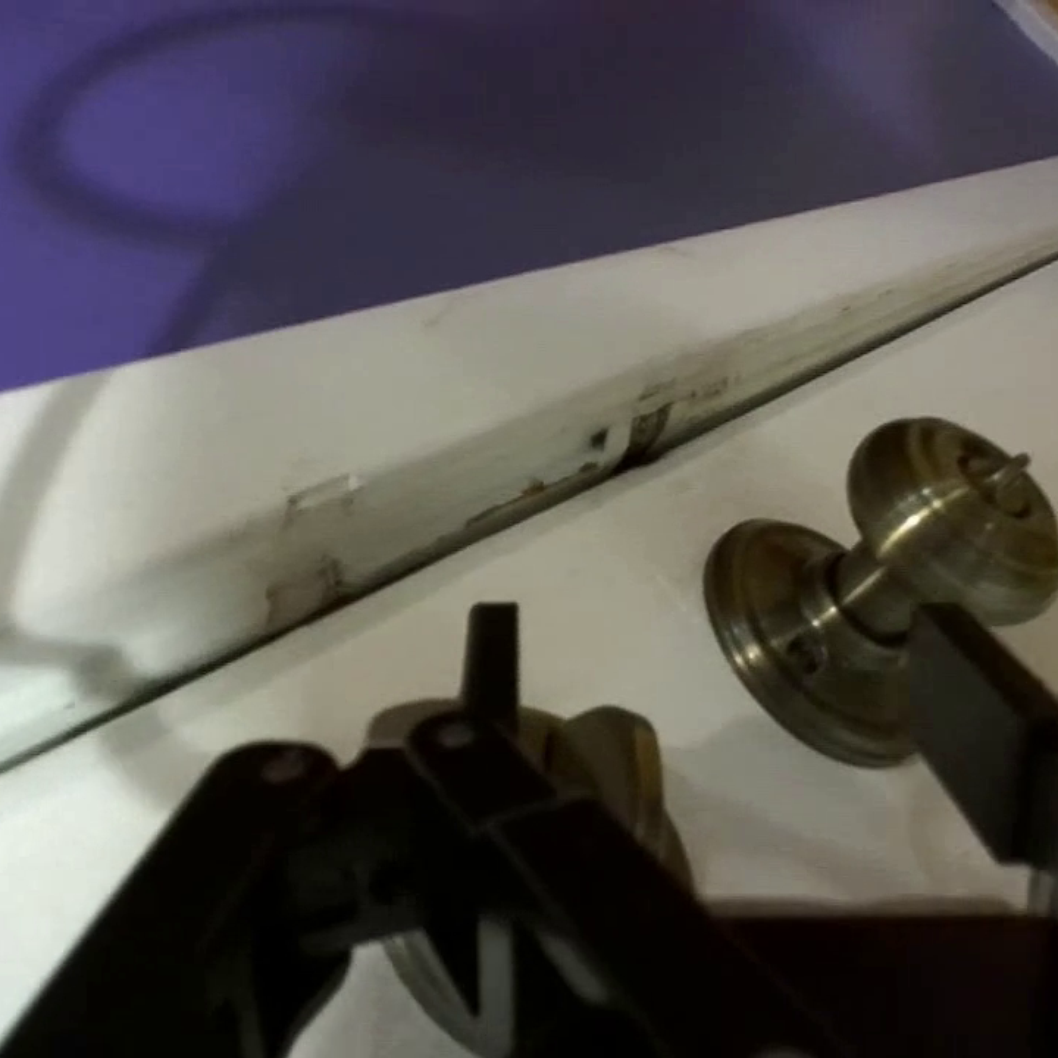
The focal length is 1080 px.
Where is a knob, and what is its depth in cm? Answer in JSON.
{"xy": [813, 600], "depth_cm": 25.1}
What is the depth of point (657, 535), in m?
0.259
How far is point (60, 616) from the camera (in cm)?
15.4
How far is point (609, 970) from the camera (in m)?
0.080
